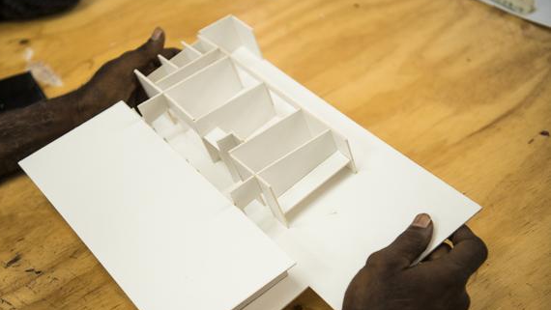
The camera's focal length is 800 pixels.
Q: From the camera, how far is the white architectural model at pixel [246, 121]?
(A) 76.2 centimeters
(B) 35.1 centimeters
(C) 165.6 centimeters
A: A
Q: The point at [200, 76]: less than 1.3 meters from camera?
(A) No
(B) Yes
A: B
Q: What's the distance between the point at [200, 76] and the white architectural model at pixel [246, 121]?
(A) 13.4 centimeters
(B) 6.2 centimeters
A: B
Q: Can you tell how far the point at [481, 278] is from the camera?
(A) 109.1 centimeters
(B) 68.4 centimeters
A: B
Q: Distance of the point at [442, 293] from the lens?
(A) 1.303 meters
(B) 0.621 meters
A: B
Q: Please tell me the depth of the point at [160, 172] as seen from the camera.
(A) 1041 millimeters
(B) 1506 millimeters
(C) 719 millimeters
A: C
